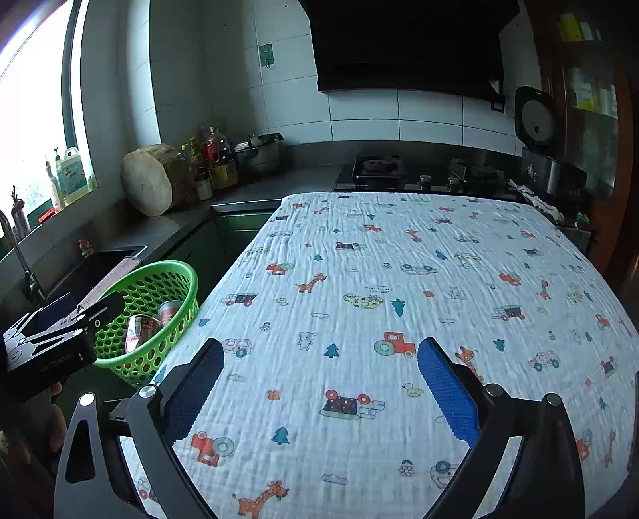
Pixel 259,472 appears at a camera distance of 5.9 in.
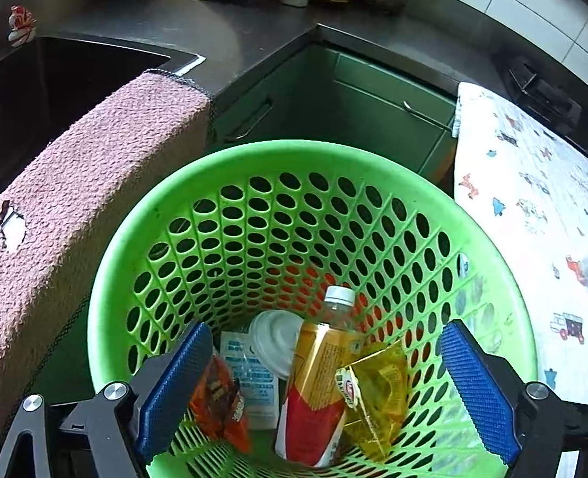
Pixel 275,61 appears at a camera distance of 16.4 in.
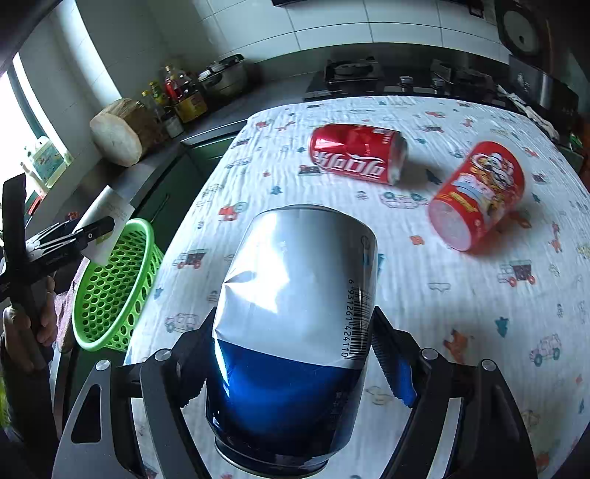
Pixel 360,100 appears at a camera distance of 16.8 in.
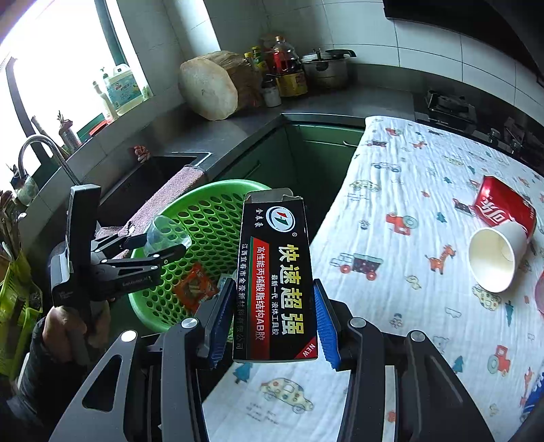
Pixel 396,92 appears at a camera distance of 25.5 in.
